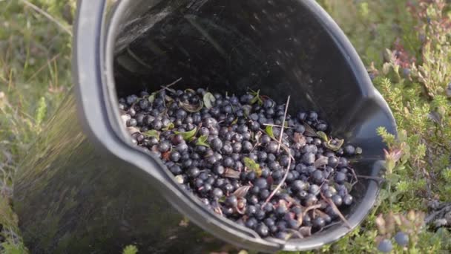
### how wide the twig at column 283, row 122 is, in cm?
0.2cm.

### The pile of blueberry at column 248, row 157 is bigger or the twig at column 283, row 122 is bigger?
The pile of blueberry.

